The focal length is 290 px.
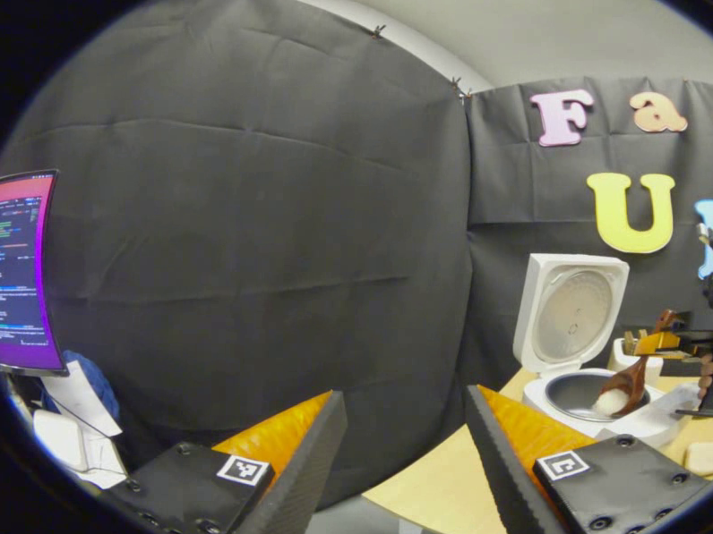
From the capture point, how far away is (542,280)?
0.417m

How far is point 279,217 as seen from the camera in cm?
67.7

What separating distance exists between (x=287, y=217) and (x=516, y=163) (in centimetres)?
100.1

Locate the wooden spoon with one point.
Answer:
[626,385]

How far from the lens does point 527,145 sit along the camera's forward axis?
991mm

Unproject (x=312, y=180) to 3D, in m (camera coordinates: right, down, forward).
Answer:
(-0.124, -0.262, 0.728)

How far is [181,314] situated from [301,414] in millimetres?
554

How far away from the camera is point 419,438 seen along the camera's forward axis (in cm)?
99.3

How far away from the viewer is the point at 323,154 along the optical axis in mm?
746

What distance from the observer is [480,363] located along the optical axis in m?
1.071

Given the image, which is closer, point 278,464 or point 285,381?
point 278,464

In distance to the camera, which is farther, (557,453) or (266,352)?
(266,352)

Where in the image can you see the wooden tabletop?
(443, 487)

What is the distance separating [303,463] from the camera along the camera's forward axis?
0.078m

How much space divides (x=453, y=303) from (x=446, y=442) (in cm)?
70.4

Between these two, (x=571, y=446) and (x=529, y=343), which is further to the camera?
(x=529, y=343)

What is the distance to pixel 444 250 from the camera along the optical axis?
108.2 centimetres

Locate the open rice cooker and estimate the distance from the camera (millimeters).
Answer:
(586, 390), 411 millimeters

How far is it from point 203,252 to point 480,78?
340.1 centimetres

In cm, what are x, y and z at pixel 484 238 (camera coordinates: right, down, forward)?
(54.2, -14.2, 112.9)
